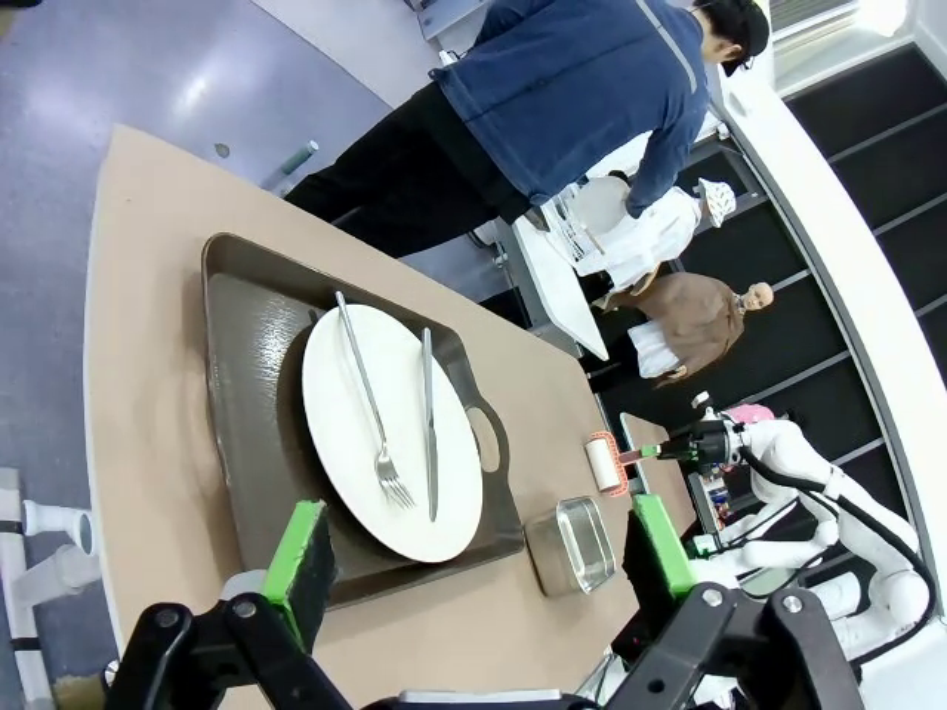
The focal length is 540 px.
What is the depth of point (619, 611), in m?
0.84
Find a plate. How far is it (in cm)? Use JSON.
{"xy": [392, 431], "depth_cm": 49.3}
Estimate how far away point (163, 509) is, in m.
0.27
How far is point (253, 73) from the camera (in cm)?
205.4
